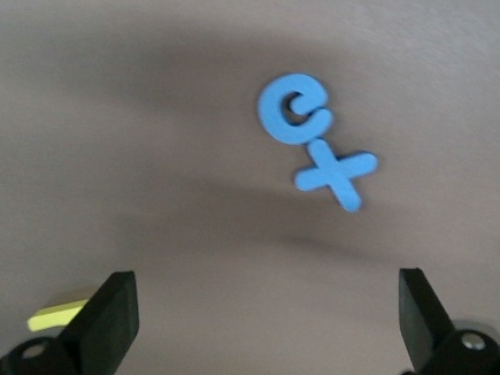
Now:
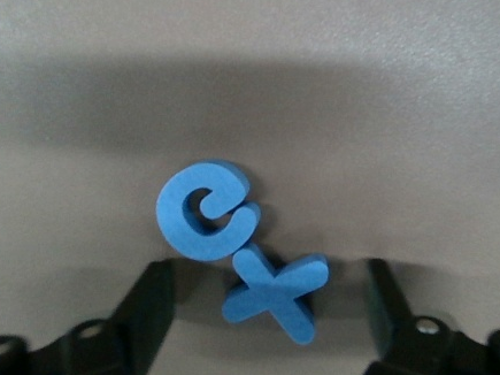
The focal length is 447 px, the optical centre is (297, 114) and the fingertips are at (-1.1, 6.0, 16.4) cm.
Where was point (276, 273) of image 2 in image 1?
[337, 160]
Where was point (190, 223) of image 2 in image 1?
[282, 116]
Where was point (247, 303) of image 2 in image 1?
[315, 177]
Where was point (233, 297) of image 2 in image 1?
[304, 173]
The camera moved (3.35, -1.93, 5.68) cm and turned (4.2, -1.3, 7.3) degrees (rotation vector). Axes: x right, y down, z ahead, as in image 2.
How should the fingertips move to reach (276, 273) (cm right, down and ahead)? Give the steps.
Same point in image 1: (337, 160)
Lens distortion: small
Without the rotation = (337, 160) rotated by (-4.2, 1.3, -7.3) degrees = (355, 187)
Disparity in y = 187 − 273 = -86 px
Pixels from centre = 187 − 114 = 73 px
Depth = (focal length × move down − pixels from centre × move ahead) / disparity = (447 × (-1.93) − 73 × 5.68) / (-86) = (-862.71 − 414.64) / (-86) = -1277.35 / (-86) = 14.9 cm
Right of the camera = (x − centre x) × depth / focal length = (276 − 297) × 14.9 / 447 = -0.7 cm
Down from the camera = (y − centre y) × depth / focal length = (273 − 114) × 14.9 / 447 = 5.3 cm
Offset = (right, down, depth) − fingertips = (-0.7, 5.3, 14.9) − (-1.1, 6.0, 16.4) = (0.4, -0.7, -1.5) cm
Between the fingers? yes
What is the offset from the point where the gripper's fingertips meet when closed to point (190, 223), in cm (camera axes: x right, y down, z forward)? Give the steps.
Same point in image 1: (282, 116)
Lens distortion: small
Without the rotation = (282, 116) rotated by (-4.2, 1.3, -7.3) degrees = (295, 150)
Disparity in x = 295 − 190 = 105 px
Pixels from centre = 295 − 297 = -2 px
Depth = (focal length × move right − pixels from centre × move ahead) / disparity = (447 × 3.35 − (-2) × 5.68) / 105 = (1497.45 − (-11.36)) / 105 = 1508.81 / 105 = 14.4 cm
Right of the camera = (x − centre x) × depth / focal length = (190 − 297) × 14.4 / 447 = -3.4 cm
Down from the camera = (y − centre y) × depth / focal length = (223 − 114) × 14.4 / 447 = 3.5 cm
Offset = (right, down, depth) − fingertips = (-3.4, 3.5, 14.4) − (-1.1, 6.0, 16.4) = (-2.3, -2.5, -2.0) cm
Between the fingers? no
